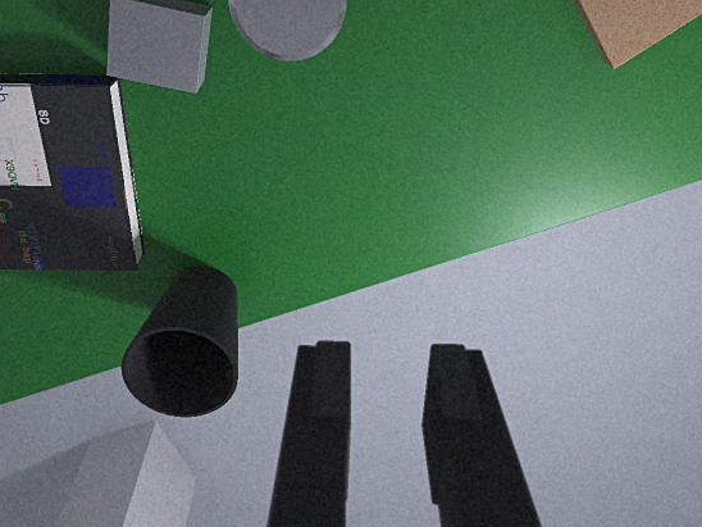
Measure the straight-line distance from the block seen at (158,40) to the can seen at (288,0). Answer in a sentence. They're about 5.4 inches apart.
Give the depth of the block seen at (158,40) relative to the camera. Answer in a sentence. The depth is 18.3 inches.
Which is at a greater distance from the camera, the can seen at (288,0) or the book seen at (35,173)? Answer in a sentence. It's the book.
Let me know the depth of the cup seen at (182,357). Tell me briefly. 23.0 inches or so.
